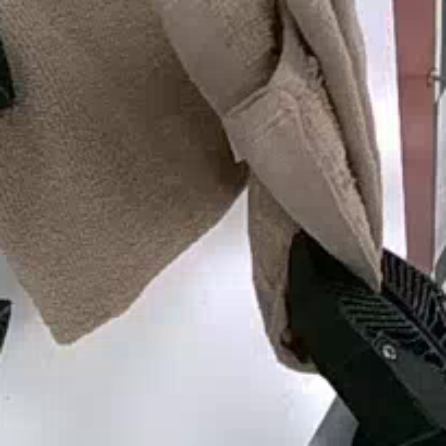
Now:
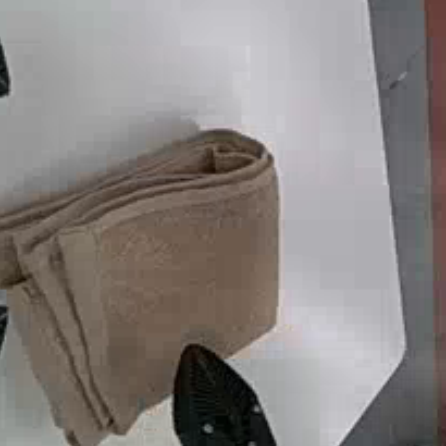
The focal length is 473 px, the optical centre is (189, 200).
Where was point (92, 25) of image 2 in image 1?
out of view
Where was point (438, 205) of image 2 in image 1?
hidden
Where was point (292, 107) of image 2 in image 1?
out of view
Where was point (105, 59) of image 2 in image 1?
out of view
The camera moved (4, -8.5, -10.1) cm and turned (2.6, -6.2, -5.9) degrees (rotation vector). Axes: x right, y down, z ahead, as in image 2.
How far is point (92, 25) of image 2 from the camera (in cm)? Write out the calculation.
In image 1: out of view, so can't triangulate
Depth ≈ 27.4 cm
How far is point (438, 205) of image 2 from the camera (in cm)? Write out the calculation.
In image 1: hidden, so can't triangulate
Depth ≈ 289.6 cm
